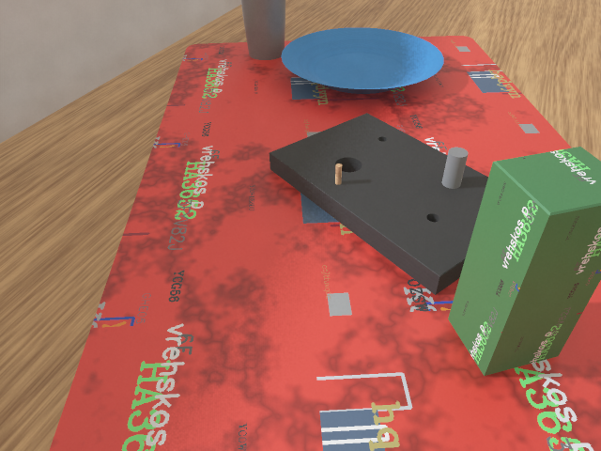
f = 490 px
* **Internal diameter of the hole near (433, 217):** 1.0 centimeters
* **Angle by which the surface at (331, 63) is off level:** 0 deg
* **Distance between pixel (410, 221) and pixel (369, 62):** 32.6 centimeters
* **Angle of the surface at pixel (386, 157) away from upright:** 90 deg
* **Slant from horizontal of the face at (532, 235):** 90 deg
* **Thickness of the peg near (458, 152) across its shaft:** 1.4 centimeters
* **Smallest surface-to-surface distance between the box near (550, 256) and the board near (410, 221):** 2.1 centimeters
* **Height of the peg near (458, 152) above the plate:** 2.9 centimeters
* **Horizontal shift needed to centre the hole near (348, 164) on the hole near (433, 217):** 9.1 centimeters
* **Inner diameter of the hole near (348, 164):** 2.3 centimeters
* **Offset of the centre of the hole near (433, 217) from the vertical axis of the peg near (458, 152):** 4.8 centimeters
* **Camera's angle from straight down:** 50 deg
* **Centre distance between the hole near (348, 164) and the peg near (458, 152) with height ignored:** 8.4 centimeters
